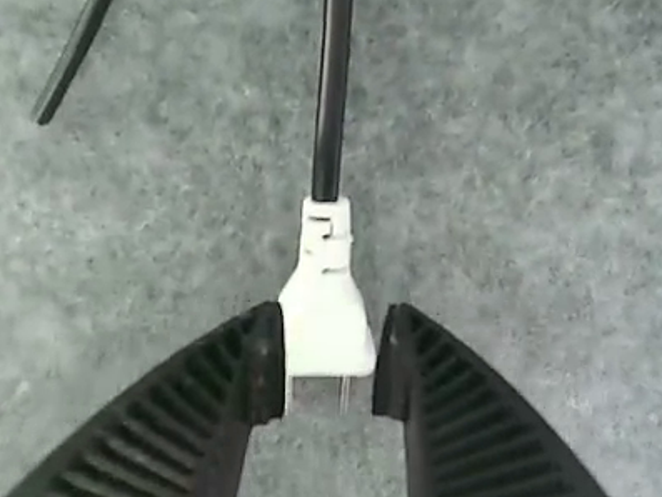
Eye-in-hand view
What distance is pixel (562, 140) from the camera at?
16.1 cm
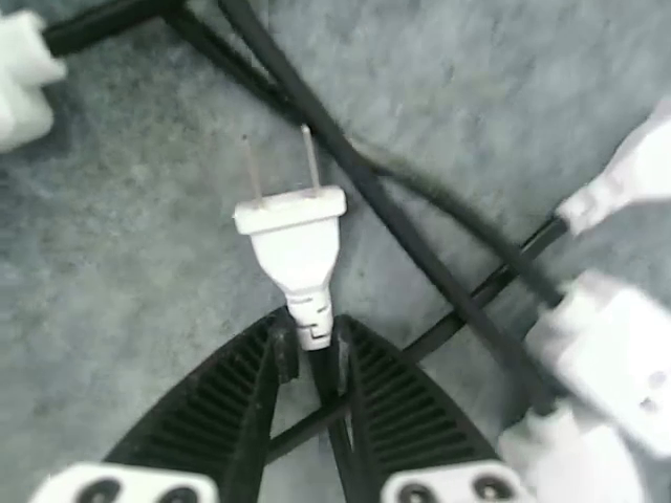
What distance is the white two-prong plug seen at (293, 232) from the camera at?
10.3 cm
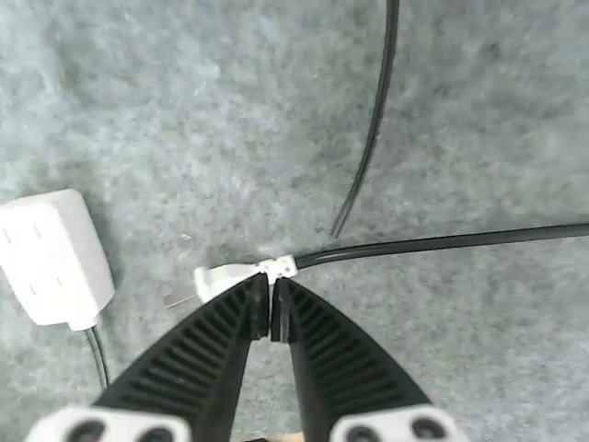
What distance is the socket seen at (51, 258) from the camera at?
15.2 cm
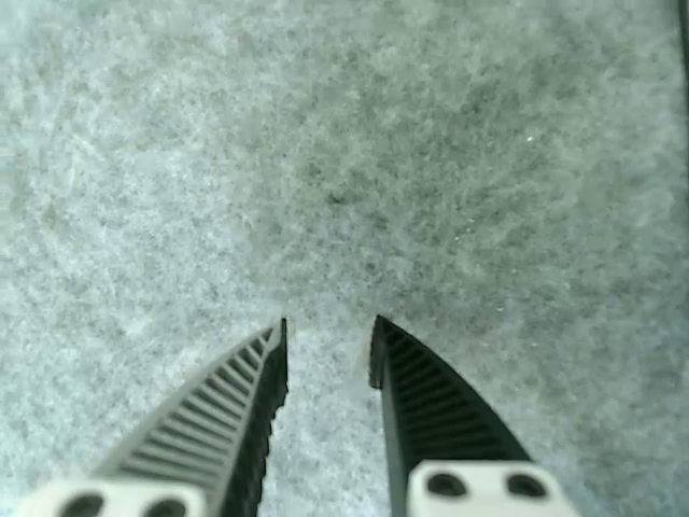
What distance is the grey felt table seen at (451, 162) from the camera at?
12.3 cm
